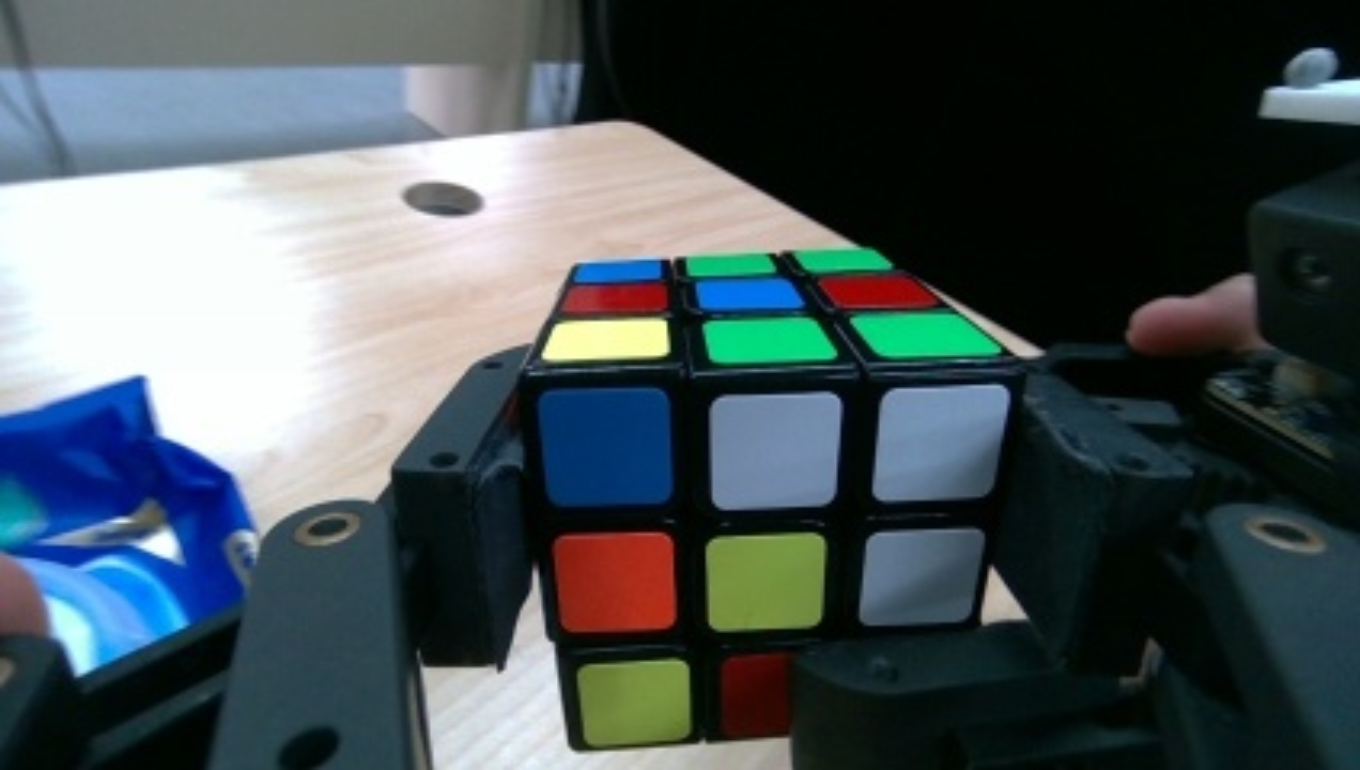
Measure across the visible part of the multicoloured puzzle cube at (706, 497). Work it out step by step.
Actual span ≈ 5.5 cm
Opposite edges: (530, 510), (1001, 477)
Span in the image = √((1001 − 530)² + (510 − 477)²) = 472 px
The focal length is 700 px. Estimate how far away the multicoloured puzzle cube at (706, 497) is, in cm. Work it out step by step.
Distance = focal length × actual span / span in the image = 700 × 5.5 / 472 = 8.2 cm
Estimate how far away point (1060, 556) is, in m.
0.072
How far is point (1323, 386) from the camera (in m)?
0.118
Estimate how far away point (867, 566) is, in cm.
8.4
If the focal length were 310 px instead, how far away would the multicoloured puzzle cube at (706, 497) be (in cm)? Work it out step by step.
Distance = focal length × actual span / span in the image = 310 × 5.5 / 472 = 3.6 cm
